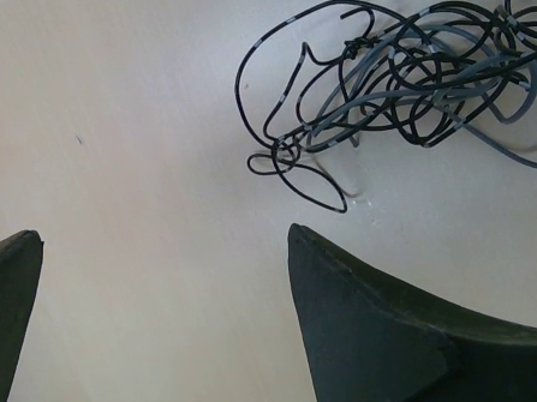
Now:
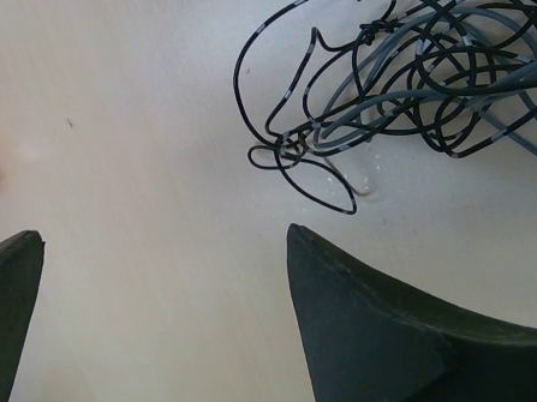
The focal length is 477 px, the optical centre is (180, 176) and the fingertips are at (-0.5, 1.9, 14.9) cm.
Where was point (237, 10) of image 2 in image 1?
[236, 31]
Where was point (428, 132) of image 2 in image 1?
[404, 127]
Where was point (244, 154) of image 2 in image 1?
[244, 162]
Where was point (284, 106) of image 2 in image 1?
[279, 110]
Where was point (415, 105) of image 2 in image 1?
[392, 106]
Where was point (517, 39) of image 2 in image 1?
[477, 49]
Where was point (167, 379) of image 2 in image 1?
[171, 389]
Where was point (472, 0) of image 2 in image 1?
[439, 17]
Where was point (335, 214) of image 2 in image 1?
[329, 213]
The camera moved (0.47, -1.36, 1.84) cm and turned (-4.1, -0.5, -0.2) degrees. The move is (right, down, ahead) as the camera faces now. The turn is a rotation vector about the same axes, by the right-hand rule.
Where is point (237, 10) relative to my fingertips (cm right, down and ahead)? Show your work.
In image 1: (236, 31)
Lens distortion: small
Corrected for the turn = (236, 31) rotated by (4.1, 0.5, 0.2) degrees = (242, -7)
Parallax in y = -7 - 10 = -17 px
Pixels from centre = -7 - 176 = -183 px
Depth = (focal length * move down - pixels from centre * move ahead) / parallax = (477 * (-1.36) - (-183) * 1.84) / (-17) = (-648.72 - (-336.72)) / (-17) = -312 / (-17) = 18.4 cm
Right of the camera = (x - centre x) * depth / focal length = (237 - 180) * 18.4 / 477 = 2.2 cm
Down from the camera = (y - centre y) * depth / focal length = (10 - 176) * 18.4 / 477 = -6.4 cm
Offset = (right, down, depth) - fingertips = (2.2, -6.4, 18.4) - (-0.5, 1.9, 14.9) = (2.7, -8.3, 3.5) cm
Would the fingertips close on that exact spot? no
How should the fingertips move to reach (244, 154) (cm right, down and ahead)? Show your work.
In image 1: (244, 162)
Lens distortion: small
Corrected for the turn = (244, 162) rotated by (4.1, 0.5, 0.2) degrees = (249, 128)
Parallax in y = 128 - 154 = -26 px
Pixels from centre = 128 - 176 = -48 px
Depth = (focal length * move down - pixels from centre * move ahead) / parallax = (477 * (-1.36) - (-48) * 1.84) / (-26) = (-648.72 - (-88.32)) / (-26) = -560.4 / (-26) = 21.6 cm
Right of the camera = (x - centre x) * depth / focal length = (244 - 180) * 21.6 / 477 = 2.9 cm
Down from the camera = (y - centre y) * depth / focal length = (154 - 176) * 21.6 / 477 = -1.0 cm
Offset = (right, down, depth) - fingertips = (2.9, -1.0, 21.6) - (-0.5, 1.9, 14.9) = (3.4, -2.9, 6.7) cm
Would the fingertips close on that exact spot? no
